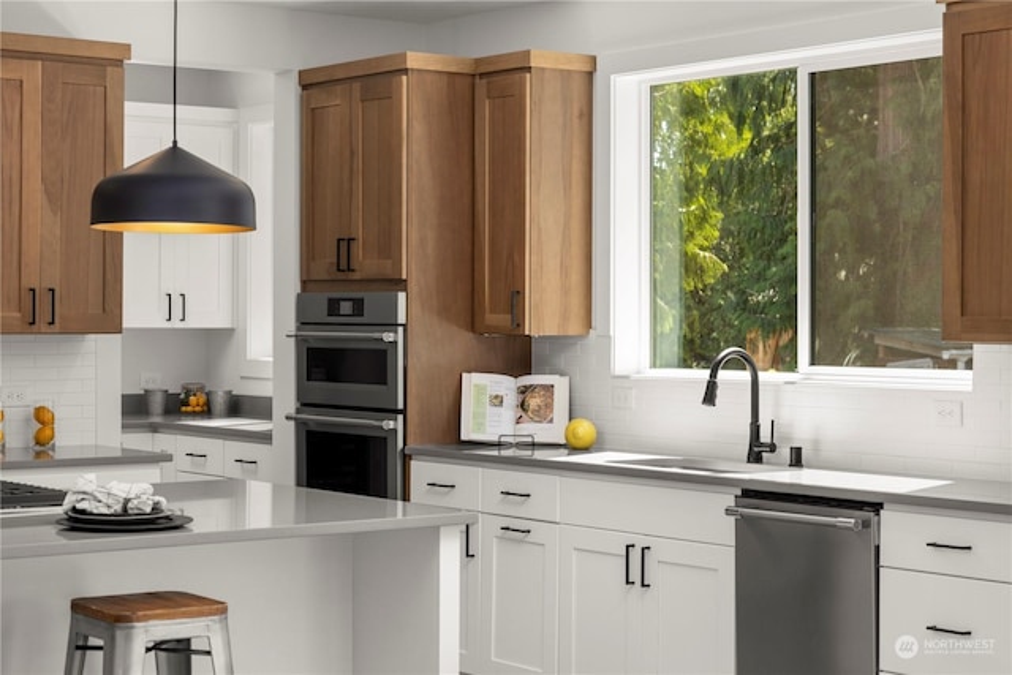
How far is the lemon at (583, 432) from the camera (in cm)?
583.2
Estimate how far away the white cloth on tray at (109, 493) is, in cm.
347.5
